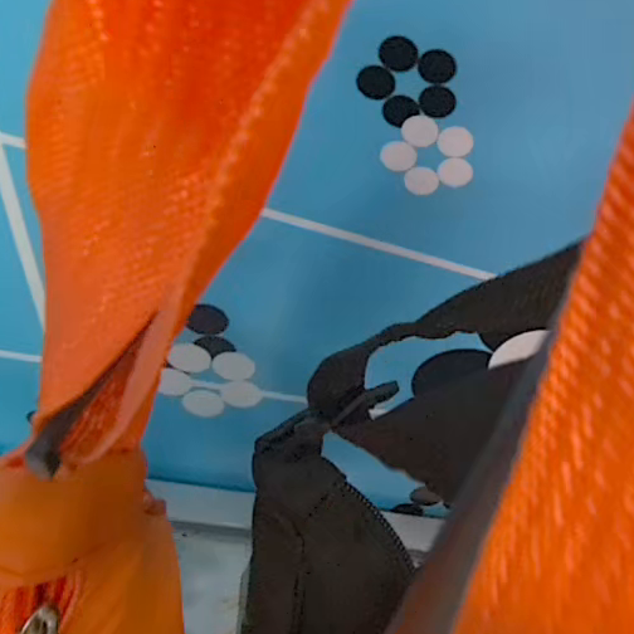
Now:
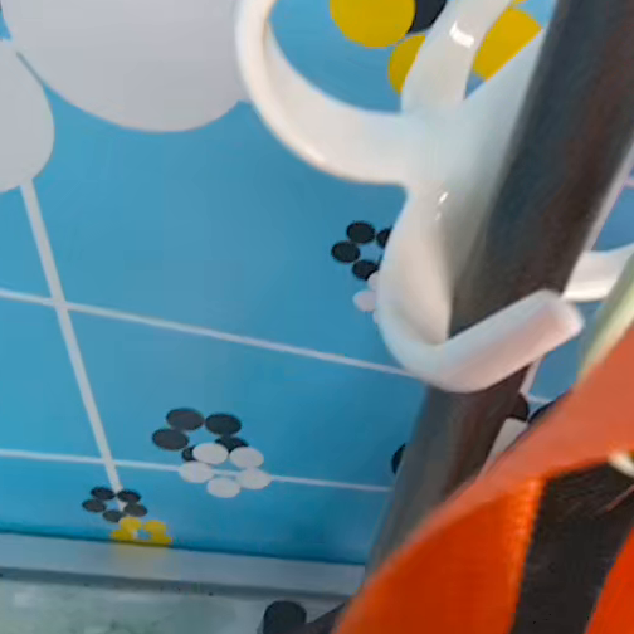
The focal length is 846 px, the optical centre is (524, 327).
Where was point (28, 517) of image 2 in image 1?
out of view
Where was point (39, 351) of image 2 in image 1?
out of view
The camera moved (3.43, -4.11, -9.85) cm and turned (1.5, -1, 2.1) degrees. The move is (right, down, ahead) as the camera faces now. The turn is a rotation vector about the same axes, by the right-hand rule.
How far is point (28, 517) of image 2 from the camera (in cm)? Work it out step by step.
In image 1: out of view, so can't triangulate
Estimated depth ≈ 54.3 cm
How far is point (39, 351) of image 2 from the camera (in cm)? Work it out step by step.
In image 1: out of view, so can't triangulate
Estimated depth ≈ 44.5 cm
